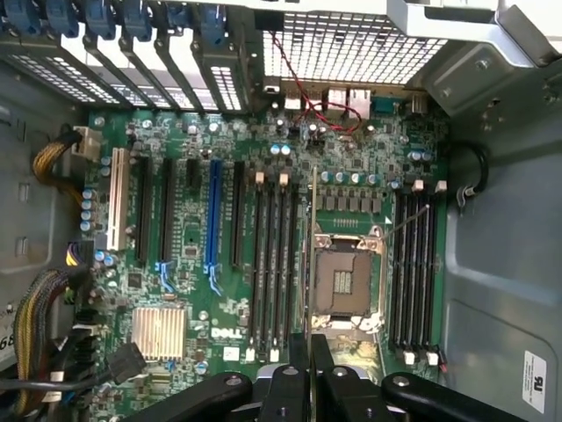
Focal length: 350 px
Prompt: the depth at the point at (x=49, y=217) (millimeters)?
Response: 268

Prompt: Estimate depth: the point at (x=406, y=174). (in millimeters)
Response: 305

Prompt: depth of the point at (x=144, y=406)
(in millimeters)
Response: 302

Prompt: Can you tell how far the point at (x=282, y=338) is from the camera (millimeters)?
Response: 302

